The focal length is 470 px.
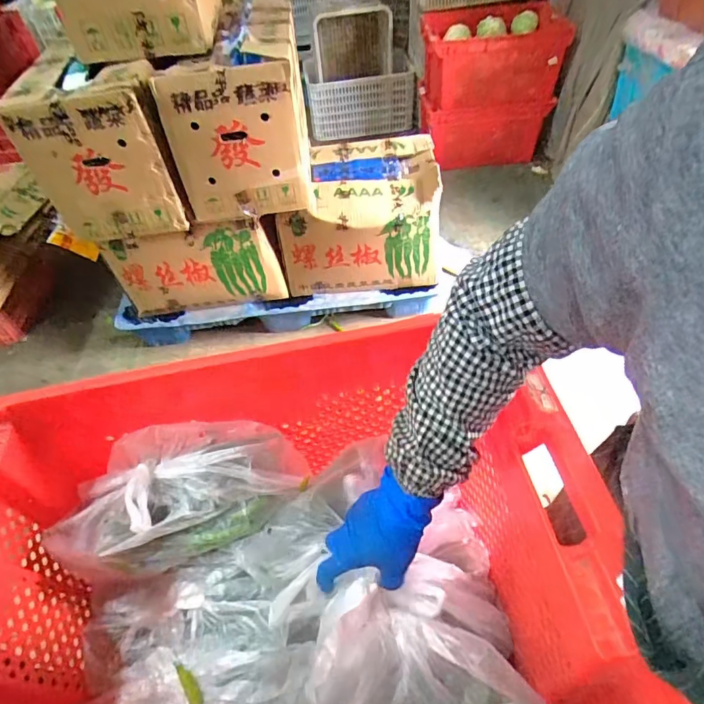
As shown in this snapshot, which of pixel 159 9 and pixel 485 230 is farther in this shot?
pixel 485 230

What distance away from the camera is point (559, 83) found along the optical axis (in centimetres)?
226.6

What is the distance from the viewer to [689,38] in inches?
61.34

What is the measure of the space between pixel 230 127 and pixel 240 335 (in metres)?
0.774

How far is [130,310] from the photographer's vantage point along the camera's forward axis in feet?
5.335

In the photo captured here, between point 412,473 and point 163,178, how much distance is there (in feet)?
3.720

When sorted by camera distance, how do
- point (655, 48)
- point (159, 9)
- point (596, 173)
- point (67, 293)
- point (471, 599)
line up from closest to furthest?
point (596, 173) → point (471, 599) → point (159, 9) → point (655, 48) → point (67, 293)

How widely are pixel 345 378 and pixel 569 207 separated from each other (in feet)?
1.187

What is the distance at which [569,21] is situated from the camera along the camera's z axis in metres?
2.079

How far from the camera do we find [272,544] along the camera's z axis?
53.2 cm

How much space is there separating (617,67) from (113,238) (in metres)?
1.960

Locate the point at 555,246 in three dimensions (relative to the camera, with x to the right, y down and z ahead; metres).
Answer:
(0.114, -0.059, 0.266)

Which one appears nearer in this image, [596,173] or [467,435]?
[596,173]

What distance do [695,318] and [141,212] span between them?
4.537 feet

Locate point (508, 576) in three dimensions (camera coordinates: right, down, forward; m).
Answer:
(0.172, 0.248, 0.523)

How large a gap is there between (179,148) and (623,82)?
1.668 metres

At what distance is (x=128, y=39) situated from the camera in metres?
1.156

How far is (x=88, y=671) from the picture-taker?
1.778ft

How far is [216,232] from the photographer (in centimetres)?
141.8

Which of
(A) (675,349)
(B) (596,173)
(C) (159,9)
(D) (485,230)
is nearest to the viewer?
(A) (675,349)

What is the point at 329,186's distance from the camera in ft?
4.863

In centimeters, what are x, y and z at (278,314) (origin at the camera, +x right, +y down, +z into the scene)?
(-26.0, -13.2, 166.4)

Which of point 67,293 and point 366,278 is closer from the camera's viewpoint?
point 366,278
